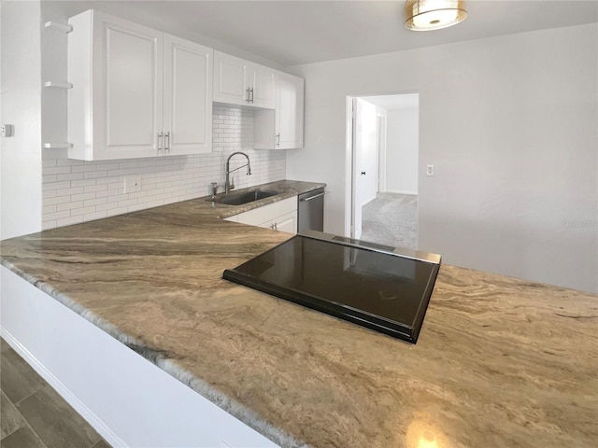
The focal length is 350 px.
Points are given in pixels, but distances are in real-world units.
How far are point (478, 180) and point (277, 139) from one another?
2048 millimetres

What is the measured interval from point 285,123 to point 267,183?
73cm

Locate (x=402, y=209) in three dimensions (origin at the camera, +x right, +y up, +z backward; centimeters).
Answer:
(223, 31, -766)

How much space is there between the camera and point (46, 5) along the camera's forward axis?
2.07m

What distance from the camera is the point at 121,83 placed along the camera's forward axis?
2.15 meters

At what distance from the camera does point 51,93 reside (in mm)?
2127

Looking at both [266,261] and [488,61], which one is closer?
[266,261]

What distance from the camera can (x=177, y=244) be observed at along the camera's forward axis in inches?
74.5

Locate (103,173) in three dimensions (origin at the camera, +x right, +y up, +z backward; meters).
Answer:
(-1.36, 0.35, -2.46)

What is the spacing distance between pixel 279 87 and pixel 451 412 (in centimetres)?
358

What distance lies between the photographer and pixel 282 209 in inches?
137

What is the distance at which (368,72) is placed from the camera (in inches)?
149

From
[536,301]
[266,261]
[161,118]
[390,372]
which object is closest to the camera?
[390,372]

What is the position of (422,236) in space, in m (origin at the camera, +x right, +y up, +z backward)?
(1.29, -0.13, -3.68)

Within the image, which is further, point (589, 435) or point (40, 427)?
point (40, 427)

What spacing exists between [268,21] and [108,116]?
4.66ft

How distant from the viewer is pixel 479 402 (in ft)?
2.45

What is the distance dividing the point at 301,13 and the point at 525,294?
7.62ft

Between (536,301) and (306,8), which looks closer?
(536,301)

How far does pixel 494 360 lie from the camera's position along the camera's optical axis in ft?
2.93

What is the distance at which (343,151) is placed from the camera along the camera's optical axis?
4109 mm

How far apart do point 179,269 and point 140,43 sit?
1.60 metres

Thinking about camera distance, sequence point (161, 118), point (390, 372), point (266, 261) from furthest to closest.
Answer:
point (161, 118) > point (266, 261) > point (390, 372)
